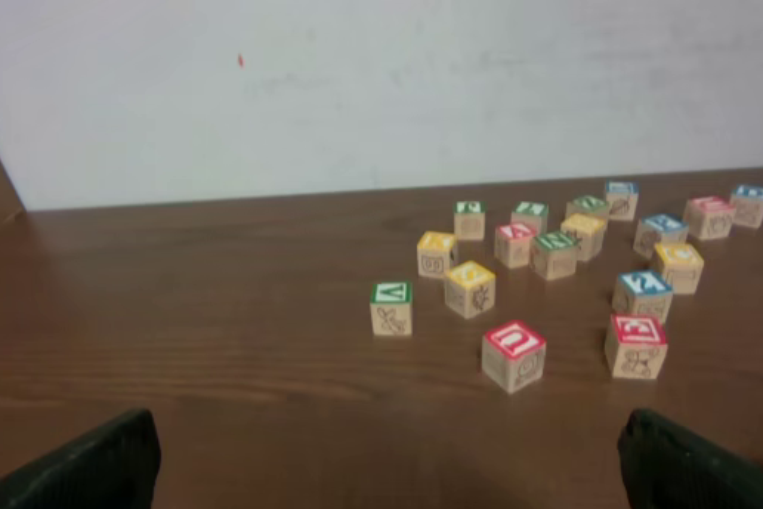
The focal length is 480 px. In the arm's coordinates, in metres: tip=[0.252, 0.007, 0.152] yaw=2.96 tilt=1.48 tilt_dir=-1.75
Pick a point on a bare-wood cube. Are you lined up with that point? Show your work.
Bare-wood cube: pixel (515, 345)
Spot straight below the gripper: below the picture
Gap right in the picture ≈ 0.075 m
Gap up in the picture ≈ 0.173 m
Picture right, in the arm's axes = (cos(yaw), sin(yaw)) = (cos(2.96), sin(2.96)) = (-0.984, 0.181)
Picture up, in the arm's axes = (-sin(yaw), cos(yaw)) = (-0.181, -0.984)
Move = gap right × picture right + gap up × picture up = 0.075 × (-0.984, 0.181) + 0.173 × (-0.181, -0.984) = (-0.105, -0.157) m
Goal = tip + move = (0.252, 0.007) + (-0.105, -0.157) = (0.147, -0.150) m
Length of the move = √((-0.105)² + (-0.157)²) = 0.189 m
Lined up (within 0.02 m)? 0.189 ≥ 0.02, so no
